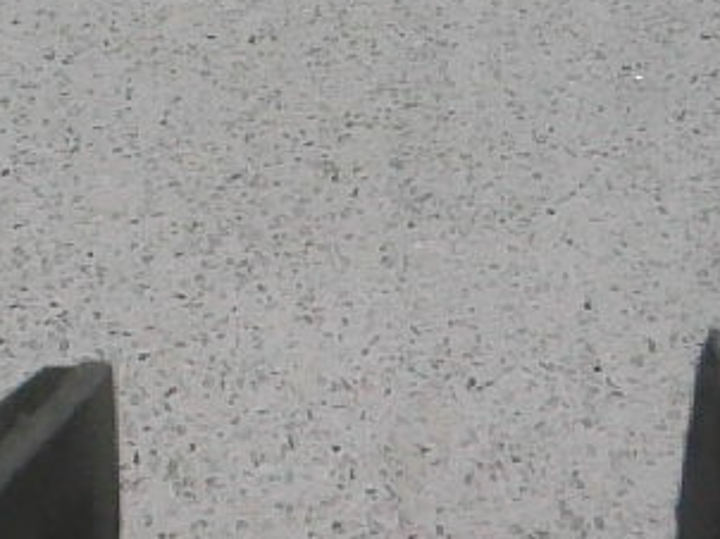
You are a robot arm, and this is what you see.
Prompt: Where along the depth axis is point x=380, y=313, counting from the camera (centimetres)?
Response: Roughly 31.9 cm.

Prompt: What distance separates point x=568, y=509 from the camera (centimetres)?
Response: Around 28.7 cm.

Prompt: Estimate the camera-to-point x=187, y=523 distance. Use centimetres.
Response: I'd estimate 28.7 cm.

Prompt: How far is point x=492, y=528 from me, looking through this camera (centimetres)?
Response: I'd say 28.4 cm.

